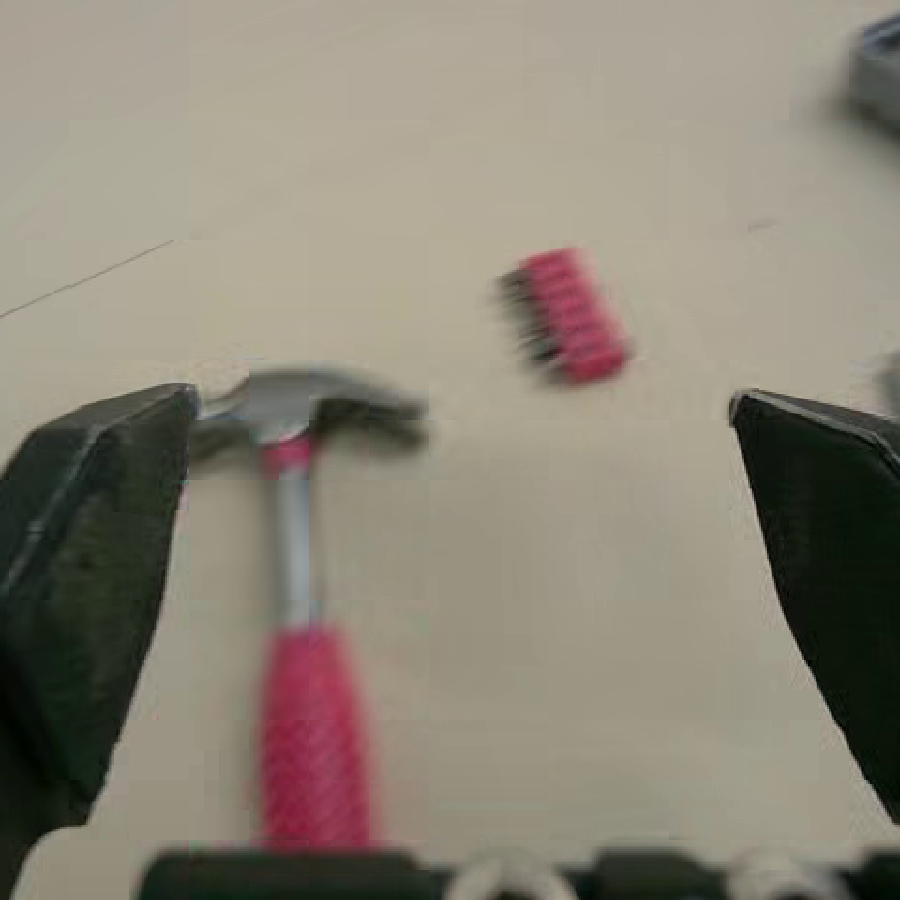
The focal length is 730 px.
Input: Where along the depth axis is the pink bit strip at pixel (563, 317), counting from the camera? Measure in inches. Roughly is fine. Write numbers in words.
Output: nine inches
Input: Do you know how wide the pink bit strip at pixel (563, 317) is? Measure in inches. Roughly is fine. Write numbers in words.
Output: one inch
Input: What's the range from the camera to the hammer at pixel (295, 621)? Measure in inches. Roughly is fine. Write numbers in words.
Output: seven inches
